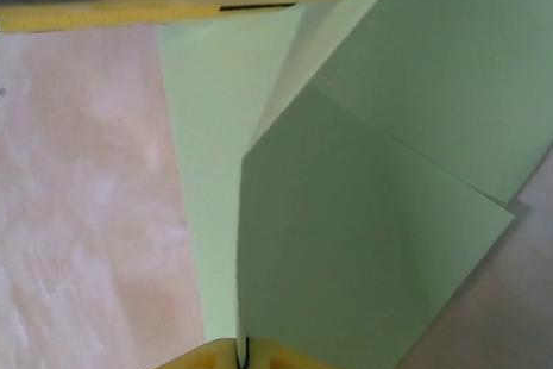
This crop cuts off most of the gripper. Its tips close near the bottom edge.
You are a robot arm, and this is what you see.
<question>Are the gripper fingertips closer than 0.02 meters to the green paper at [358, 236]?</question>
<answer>nope</answer>
